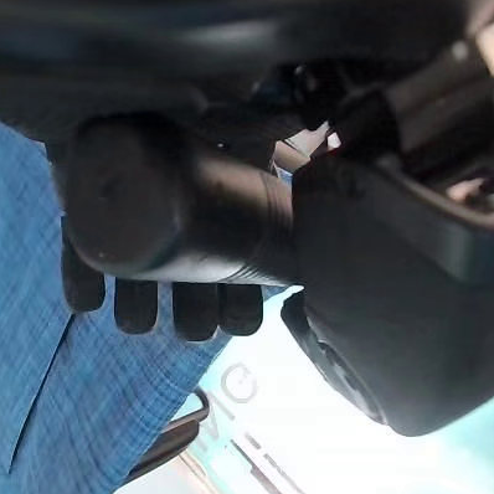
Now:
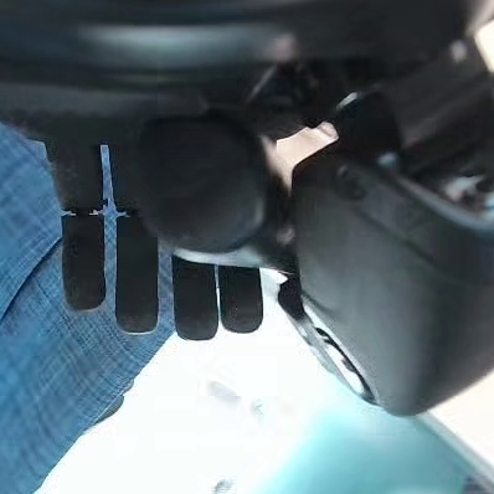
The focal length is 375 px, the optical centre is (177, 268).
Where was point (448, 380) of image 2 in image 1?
on the gripper
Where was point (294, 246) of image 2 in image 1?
on the gripper
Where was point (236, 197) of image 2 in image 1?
moved
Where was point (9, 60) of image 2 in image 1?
on the gripper
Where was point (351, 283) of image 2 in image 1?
on the gripper
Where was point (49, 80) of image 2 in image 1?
on the gripper
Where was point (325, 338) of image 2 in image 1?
on the gripper
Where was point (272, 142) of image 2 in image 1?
on the gripper
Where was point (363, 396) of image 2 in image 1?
on the gripper
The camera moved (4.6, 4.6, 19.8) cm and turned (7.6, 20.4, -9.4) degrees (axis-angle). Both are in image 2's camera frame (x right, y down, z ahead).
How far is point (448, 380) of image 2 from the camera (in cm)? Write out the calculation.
In image 1: it moves with the camera, so can't triangulate
Estimated depth ≈ 5.9 cm
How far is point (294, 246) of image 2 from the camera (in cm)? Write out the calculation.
In image 1: it moves with the camera, so can't triangulate
Estimated depth ≈ 7.5 cm
